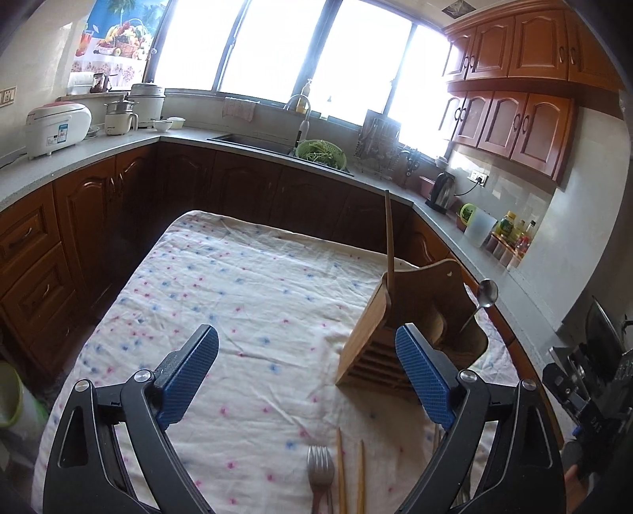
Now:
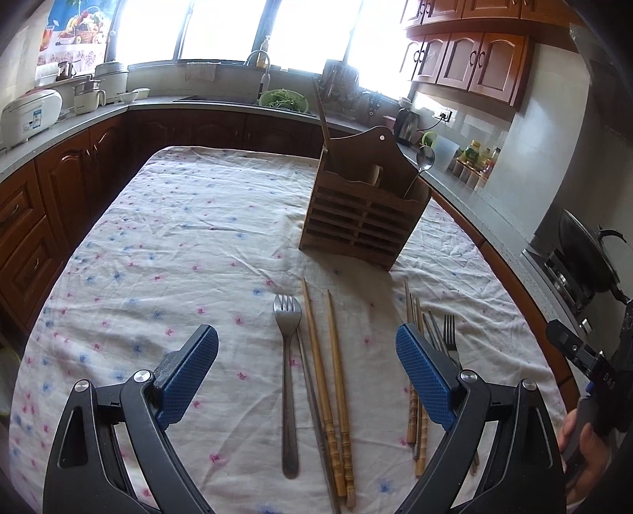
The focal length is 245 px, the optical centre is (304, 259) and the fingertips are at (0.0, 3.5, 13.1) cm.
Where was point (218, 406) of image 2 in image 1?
out of view
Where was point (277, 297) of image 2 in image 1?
[310, 451]
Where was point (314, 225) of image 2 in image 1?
[357, 371]
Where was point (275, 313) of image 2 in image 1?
[309, 474]
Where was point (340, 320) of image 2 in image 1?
[369, 470]
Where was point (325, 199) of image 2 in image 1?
[378, 351]
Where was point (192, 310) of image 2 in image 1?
[221, 464]
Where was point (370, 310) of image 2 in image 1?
[399, 457]
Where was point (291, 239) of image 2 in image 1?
[328, 372]
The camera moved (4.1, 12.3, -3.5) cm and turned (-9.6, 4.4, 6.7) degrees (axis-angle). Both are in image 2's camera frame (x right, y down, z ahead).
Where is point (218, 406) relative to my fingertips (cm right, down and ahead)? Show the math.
Same point in image 1: out of view, so can't triangulate
Estimated depth ≈ 16.0 cm
Right of the camera ≈ -6.8 cm
Down from the camera ≈ 11.7 cm
Offset = (right, down, depth) − fingertips = (-6.8, 11.7, 16.0) − (0.0, 3.5, 13.1) = (-6.8, 8.2, 2.9) cm
Would the fingertips close on that exact spot? no
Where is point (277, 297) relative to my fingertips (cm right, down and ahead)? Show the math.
Same point in image 1: (310, 451)
Lens distortion: too large to triangulate
Estimated depth ≈ 26.2 cm
Right of the camera = (x − centre x) × depth / focal length = (277 − 304) × 26.2 / 245 = -2.9 cm
Down from the camera = (y − centre y) × depth / focal length = (297 − 259) × 26.2 / 245 = 4.1 cm
Offset = (right, down, depth) − fingertips = (-2.9, 4.1, 26.2) − (0.0, 3.5, 13.1) = (-2.9, 0.6, 13.1) cm
Would the fingertips close on that exact spot? no
